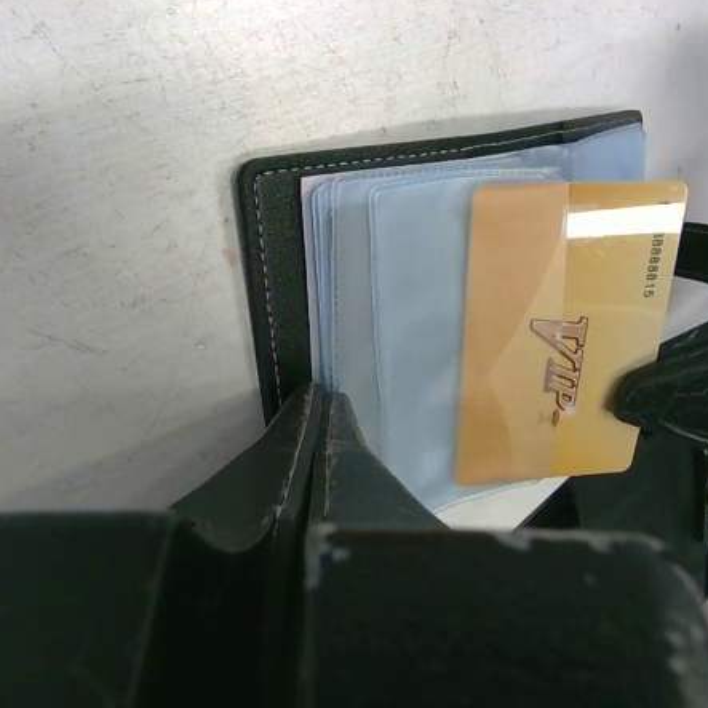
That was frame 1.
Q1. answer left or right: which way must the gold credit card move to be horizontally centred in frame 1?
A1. left

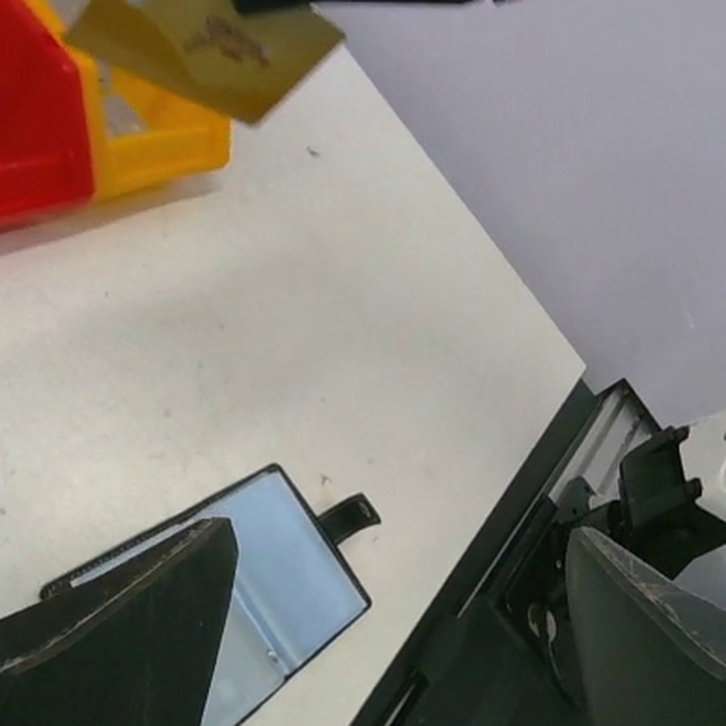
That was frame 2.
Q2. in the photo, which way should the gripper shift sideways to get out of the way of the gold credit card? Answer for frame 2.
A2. right

